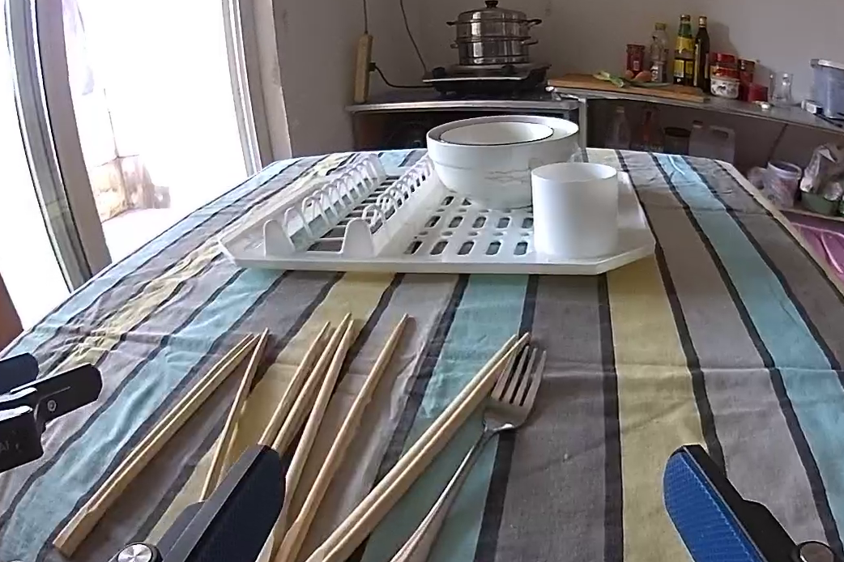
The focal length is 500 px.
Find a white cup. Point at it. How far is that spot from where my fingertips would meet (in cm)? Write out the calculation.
Where the fingertips would meet: pixel (474, 452), depth ≈ 12.9 cm
White cup: pixel (575, 197), depth ≈ 34.5 cm
Ahead = object depth − fingertip depth = 34.5 − 12.9 = 21.6 cm
Right of the fingertips ≈ 7.4 cm
Down from the fingertips ≈ -12.1 cm
Distance = √(ahead² + right² + down²) = √(21.6² + 7.4² + (-12.1)²) = 25.8 cm
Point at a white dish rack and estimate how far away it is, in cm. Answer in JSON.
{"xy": [300, 237], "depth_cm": 43.3}
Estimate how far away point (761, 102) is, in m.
1.220
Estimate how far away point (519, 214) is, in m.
0.474
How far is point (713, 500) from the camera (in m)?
0.081
